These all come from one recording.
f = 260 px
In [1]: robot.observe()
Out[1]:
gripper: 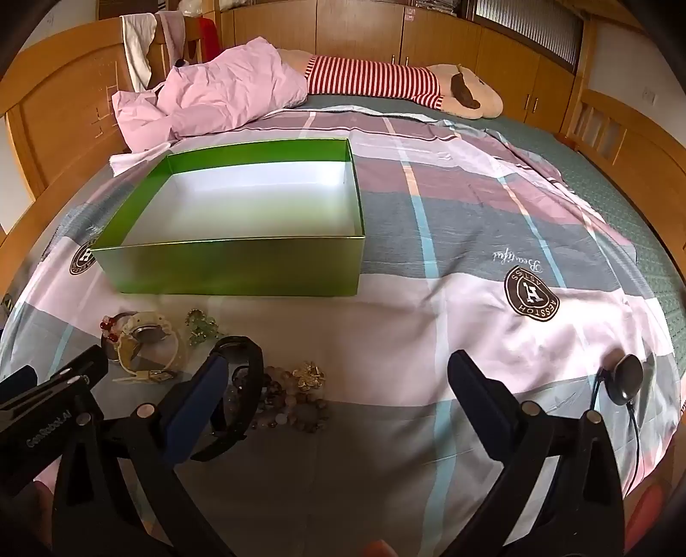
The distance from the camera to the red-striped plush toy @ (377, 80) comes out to 776 mm.
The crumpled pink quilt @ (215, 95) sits 485 mm from the camera.
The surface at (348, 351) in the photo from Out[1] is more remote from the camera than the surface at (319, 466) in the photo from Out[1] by 60 mm.
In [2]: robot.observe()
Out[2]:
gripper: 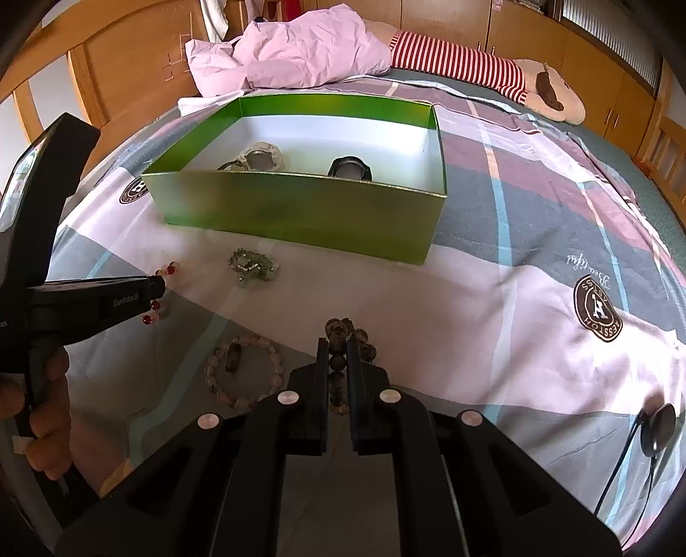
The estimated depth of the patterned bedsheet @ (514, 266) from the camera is 207 mm.
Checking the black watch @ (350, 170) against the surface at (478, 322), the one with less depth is the surface at (478, 322).
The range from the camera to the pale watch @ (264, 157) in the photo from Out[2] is 264 mm.
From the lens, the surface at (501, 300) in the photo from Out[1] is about 244 mm away.
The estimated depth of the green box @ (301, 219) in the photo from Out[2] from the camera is 199 mm.
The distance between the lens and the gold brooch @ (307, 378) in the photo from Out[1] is 184 mm.
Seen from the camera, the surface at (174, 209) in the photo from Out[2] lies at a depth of 223 mm.
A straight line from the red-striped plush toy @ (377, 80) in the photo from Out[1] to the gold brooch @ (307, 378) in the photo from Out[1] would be 1025 mm long.
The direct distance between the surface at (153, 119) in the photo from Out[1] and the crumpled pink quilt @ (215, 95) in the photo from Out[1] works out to 165 mm.
